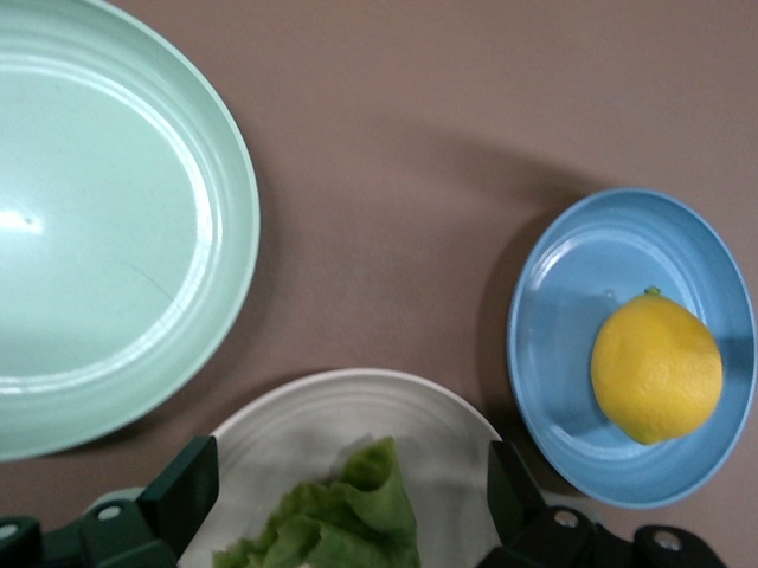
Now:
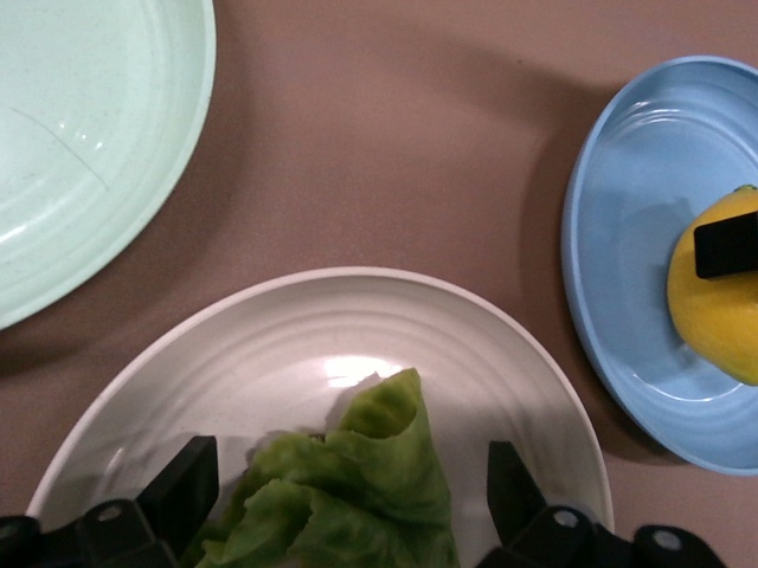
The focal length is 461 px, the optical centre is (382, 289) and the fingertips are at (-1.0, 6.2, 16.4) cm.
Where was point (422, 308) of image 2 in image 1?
[400, 390]
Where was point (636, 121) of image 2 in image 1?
[575, 232]
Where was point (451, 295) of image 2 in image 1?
[420, 385]
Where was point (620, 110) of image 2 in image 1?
[558, 230]
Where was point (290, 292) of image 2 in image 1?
[308, 387]
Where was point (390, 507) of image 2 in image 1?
[373, 532]
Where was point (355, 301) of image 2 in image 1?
[352, 386]
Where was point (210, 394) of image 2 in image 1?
[251, 452]
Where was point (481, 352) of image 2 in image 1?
[442, 419]
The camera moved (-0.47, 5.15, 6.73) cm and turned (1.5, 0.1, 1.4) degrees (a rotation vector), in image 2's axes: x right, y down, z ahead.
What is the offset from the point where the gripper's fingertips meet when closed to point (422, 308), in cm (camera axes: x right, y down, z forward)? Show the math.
Match in image 1: (400, 390)
Lens distortion: small
With the camera's turn undone = (400, 390) rotated by (-1.5, -0.1, -1.4) degrees = (402, 402)
Shift in y = 402 - 308 = 94 px
Pixels from centre = 402 - 289 = 113 px
Depth = (focal length * move down - pixels from centre * move ahead) / shift = (461 * 5.15 - 113 * 6.73) / 94 = (2374.15 - 760.49) / 94 = 1613.66 / 94 = 17.2 cm
Right of the camera = (x - centre x) * depth / focal length = (422 - 382) * 17.2 / 461 = 1.5 cm
Down from the camera = (y - centre y) * depth / focal length = (308 - 289) * 17.2 / 461 = 0.7 cm
Offset = (right, down, depth) - fingertips = (1.5, 0.7, 17.2) - (-1.0, 6.2, 16.4) = (2.5, -5.5, 0.8) cm
Is that point where the fingertips would close? no
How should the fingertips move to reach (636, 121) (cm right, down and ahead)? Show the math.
Match in image 1: (575, 232)
Lens distortion: small
With the camera's turn undone = (575, 232) rotated by (-1.5, -0.1, -1.4) degrees = (572, 240)
Shift in y = 240 - 121 = 119 px
Pixels from centre = 240 - 289 = -49 px
Depth = (focal length * move down - pixels from centre * move ahead) / shift = (461 * 5.15 - (-49) * 6.73) / 119 = (2374.15 - (-329.77)) / 119 = 2703.92 / 119 = 22.7 cm
Right of the camera ≈ 12.7 cm
Down from the camera ≈ -8.4 cm
Offset = (right, down, depth) - fingertips = (12.7, -8.4, 22.7) - (-1.0, 6.2, 16.4) = (13.7, -14.6, 6.3) cm
Is that point where the fingertips would close? no
